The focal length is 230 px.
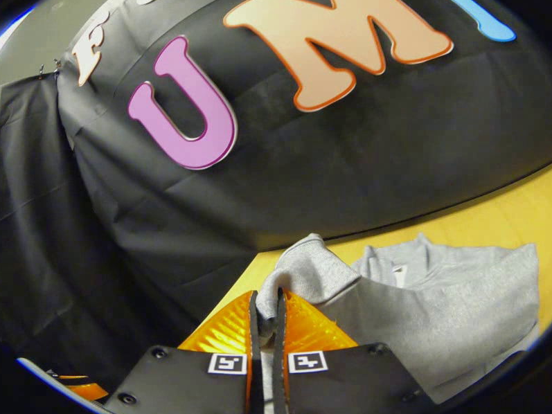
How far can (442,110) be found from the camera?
10.98 inches

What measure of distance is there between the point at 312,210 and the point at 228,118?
29.6 centimetres

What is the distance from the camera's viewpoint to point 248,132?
44.7cm

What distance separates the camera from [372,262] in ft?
1.263

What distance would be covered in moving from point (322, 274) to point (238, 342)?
94 millimetres

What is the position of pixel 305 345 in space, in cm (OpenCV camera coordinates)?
(1.2, 6.3, 7.2)

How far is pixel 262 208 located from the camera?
1.747 ft

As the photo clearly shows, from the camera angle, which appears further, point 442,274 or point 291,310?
point 442,274

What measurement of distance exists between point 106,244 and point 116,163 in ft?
1.199

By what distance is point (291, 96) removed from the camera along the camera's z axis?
1.214 feet

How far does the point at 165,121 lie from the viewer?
0.475 m

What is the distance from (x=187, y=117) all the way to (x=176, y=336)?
958 mm

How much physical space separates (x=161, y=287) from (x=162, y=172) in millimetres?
556

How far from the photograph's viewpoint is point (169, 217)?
666mm

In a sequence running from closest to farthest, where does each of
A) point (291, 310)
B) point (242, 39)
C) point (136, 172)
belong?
1. point (291, 310)
2. point (242, 39)
3. point (136, 172)

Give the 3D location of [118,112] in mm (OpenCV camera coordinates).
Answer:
(-484, -323, 491)

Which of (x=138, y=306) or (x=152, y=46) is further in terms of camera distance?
(x=138, y=306)

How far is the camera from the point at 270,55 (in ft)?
1.085

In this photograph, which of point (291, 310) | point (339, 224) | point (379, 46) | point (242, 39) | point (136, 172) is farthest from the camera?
point (136, 172)

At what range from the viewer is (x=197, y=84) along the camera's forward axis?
0.399 m

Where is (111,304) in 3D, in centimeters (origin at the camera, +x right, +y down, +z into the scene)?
(-59.6, 42.2, 57.0)

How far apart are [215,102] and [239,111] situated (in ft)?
0.204

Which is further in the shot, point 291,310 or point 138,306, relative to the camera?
point 138,306
